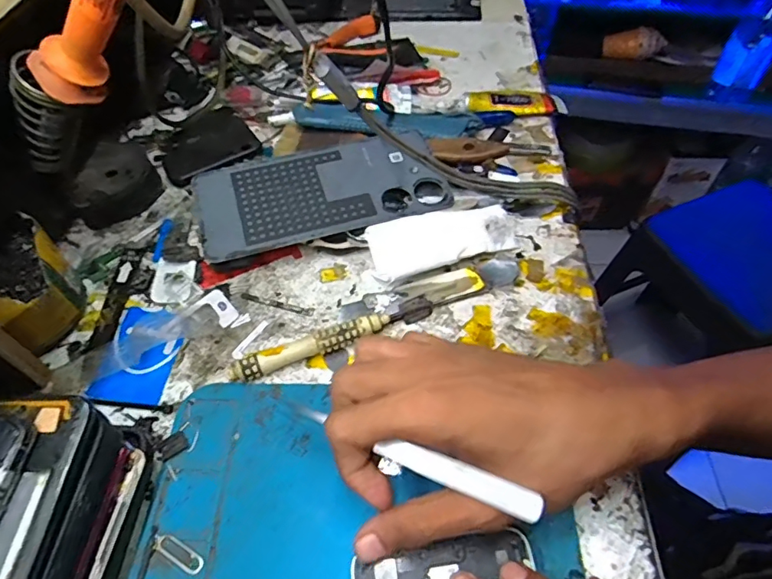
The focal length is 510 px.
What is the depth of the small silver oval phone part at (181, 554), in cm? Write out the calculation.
Edges: (154, 537), (201, 569)
Physical size parallel to the image plane ~ 2.6 cm
Size in pixels = sqrt((201 - 154)**2 + (569 - 537)**2) = 57 px
Distance = focal length * physical size / size in pixels = 510 * 2.6 / 57 = 23.3 cm
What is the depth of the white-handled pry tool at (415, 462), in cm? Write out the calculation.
Edges: (297, 406), (544, 512)
Physical size parallel to the image plane ~ 12.2 cm
Size in pixels = sqrt((544 - 297)**2 + (512 - 406)**2) = 269 px
Distance = focal length * physical size / size in pixels = 510 * 12.2 / 269 = 23.1 cm
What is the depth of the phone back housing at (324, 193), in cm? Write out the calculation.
Edges: (199, 234), (440, 176)
Physical size parallel to the image plane ~ 16.9 cm
Size in pixels = sqrt((440 - 199)**2 + (234 - 176)**2) = 248 px
Distance = focal length * physical size / size in pixels = 510 * 16.9 / 248 = 34.8 cm
